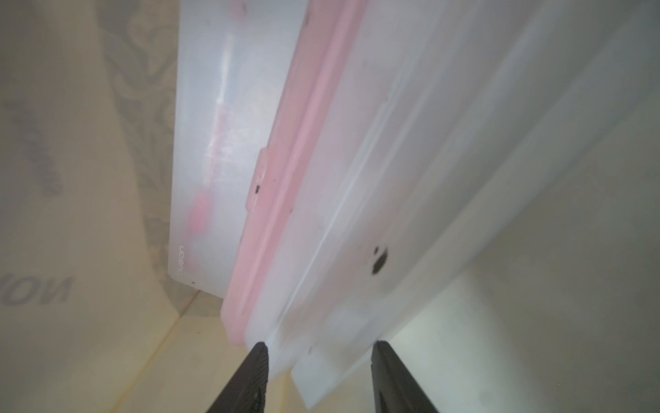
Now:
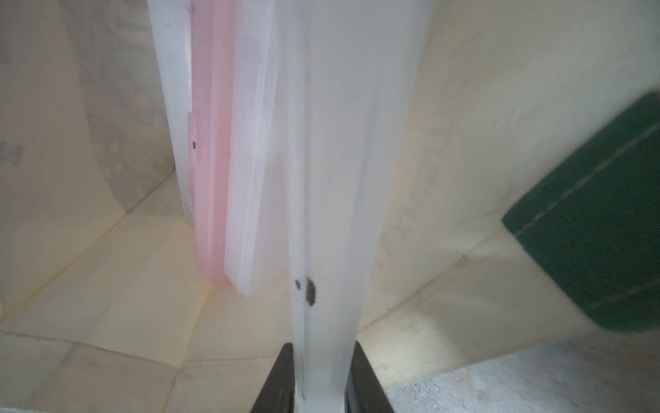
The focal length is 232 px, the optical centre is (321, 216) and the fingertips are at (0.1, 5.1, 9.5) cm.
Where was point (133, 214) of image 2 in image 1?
[187, 315]
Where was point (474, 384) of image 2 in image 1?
out of view
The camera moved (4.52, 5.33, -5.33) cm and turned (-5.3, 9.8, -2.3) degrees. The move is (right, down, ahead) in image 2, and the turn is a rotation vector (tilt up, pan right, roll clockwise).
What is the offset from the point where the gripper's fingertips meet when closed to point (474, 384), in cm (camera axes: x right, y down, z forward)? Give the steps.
In image 1: out of view, so can't triangulate
Estimated depth ~ 11.2 cm
Right of the camera ~ 7.5 cm
Down from the camera ~ 7.6 cm
From the fingertips = (right, down, depth) - fingertips = (7.5, 7.6, 11.2) - (0.1, 5.1, 9.5) = (7.4, 2.5, 1.7) cm
If I closed now, would that point be between the fingertips? no
